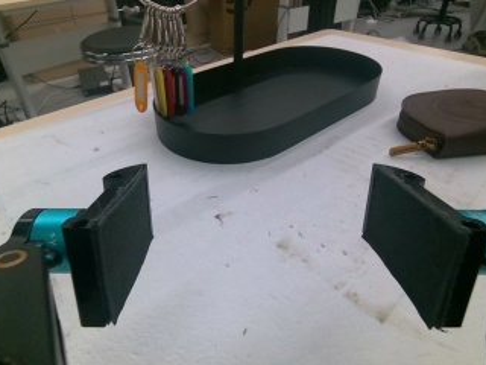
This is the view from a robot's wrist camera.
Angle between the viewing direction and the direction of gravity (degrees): 52°
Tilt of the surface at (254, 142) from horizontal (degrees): 90°
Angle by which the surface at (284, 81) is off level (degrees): 2°
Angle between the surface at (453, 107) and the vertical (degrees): 87°
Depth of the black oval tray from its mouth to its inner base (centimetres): 2.8 cm
